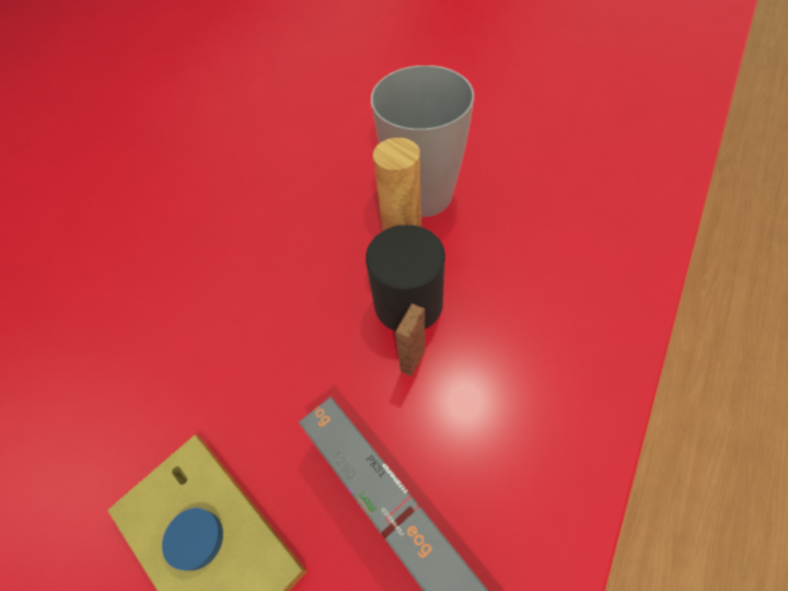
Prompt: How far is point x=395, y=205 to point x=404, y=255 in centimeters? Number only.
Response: 3.2

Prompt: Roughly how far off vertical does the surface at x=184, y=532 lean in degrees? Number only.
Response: 90

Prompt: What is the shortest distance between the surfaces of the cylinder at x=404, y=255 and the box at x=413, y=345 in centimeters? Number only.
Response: 0.9

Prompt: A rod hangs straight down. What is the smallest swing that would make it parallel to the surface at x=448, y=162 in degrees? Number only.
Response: 6

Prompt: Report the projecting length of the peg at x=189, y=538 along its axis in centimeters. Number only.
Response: 0.7

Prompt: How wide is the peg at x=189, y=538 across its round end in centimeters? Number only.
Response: 2.6

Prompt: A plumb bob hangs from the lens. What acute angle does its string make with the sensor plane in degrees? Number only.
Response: 57

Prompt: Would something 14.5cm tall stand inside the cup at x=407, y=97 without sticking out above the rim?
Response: no

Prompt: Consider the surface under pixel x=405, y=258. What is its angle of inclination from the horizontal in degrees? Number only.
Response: 0

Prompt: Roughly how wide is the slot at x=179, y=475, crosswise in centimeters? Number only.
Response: 0.5

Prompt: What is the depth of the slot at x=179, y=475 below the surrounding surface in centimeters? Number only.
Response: 0.8

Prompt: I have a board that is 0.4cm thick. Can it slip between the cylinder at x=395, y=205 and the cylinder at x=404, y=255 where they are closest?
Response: yes

